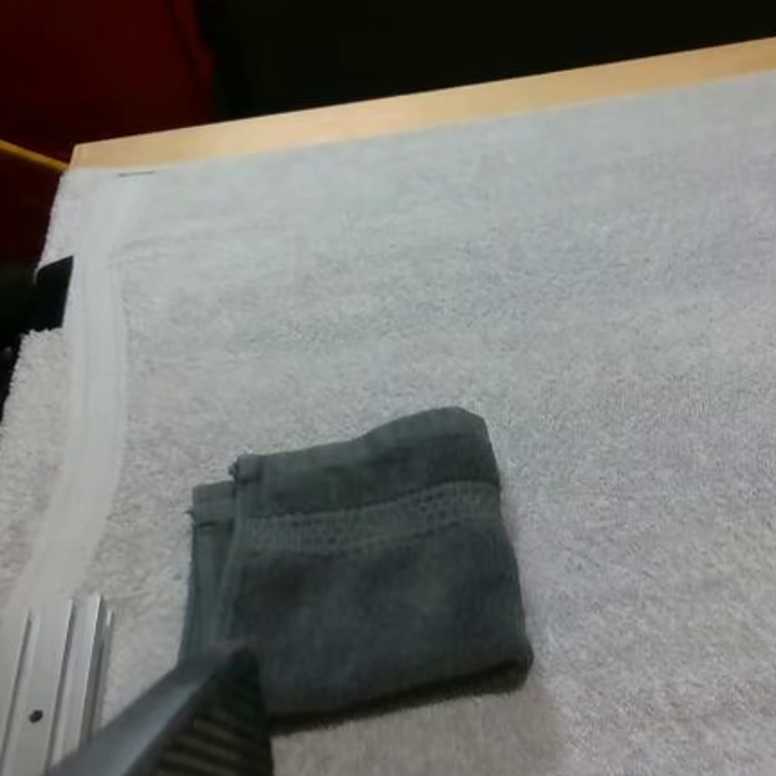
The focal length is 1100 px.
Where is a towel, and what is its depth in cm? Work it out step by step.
Location: (354, 558)
Edges: (188, 598), (509, 542)
Apparent size = √((509 - 188)² + (598 - 542)²) = 326 px
Actual size ≈ 14.5 cm
Distance = focal length · actual size / apparent size = 1100 · 14.5 / 326 = 48.9 cm
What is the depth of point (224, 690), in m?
0.093
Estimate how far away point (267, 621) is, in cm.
46.6
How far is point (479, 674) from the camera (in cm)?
46.4
